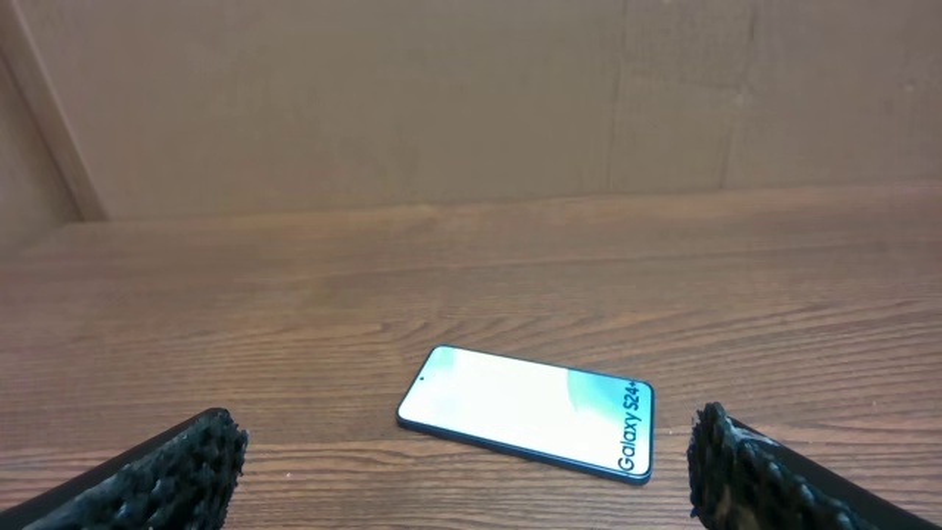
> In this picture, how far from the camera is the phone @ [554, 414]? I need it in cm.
29.9 centimeters
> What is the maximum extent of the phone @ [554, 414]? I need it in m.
0.155 meters
